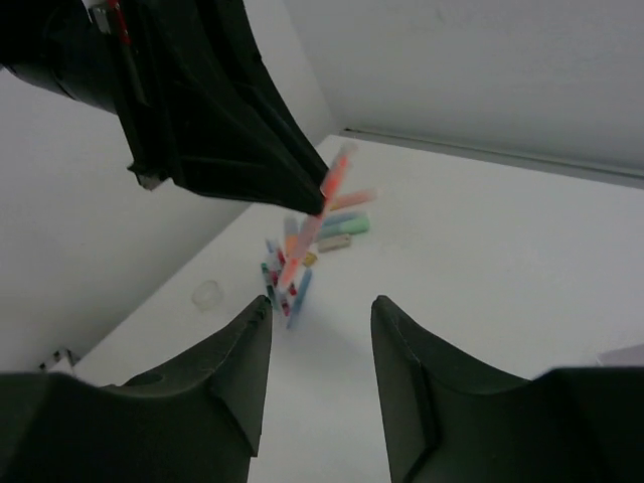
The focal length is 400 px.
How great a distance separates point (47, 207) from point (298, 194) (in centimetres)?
65.5

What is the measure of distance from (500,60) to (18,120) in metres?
0.749

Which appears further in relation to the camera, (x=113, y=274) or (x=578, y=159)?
(x=113, y=274)

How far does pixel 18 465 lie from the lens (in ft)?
0.102

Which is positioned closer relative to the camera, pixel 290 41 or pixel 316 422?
pixel 316 422

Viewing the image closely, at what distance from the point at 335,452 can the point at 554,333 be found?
262 millimetres

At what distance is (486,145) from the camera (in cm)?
71.4

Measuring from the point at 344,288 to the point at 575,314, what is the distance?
28.4 cm

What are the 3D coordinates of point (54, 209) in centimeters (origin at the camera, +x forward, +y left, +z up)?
(68.2, 47.4, 6.0)

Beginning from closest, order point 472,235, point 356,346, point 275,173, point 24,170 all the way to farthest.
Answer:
point 275,173 < point 356,346 < point 472,235 < point 24,170

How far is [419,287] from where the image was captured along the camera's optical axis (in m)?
0.520

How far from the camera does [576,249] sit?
469 millimetres

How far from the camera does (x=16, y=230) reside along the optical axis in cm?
65.7

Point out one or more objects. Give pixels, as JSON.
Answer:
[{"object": "small clear ring", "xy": [206, 294]}]

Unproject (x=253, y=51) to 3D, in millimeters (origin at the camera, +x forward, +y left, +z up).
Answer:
(204, 38, 100)

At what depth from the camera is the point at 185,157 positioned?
21.2 cm

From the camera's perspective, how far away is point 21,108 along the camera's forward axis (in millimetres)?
611

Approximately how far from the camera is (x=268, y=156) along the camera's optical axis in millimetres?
204
